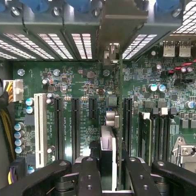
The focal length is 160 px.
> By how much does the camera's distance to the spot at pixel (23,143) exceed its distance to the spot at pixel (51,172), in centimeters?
10.0 cm.
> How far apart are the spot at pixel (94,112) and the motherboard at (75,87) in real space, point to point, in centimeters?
3.7 cm.
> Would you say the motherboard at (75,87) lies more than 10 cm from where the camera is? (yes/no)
Yes.
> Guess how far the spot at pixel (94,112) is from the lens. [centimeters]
18.8 cm.
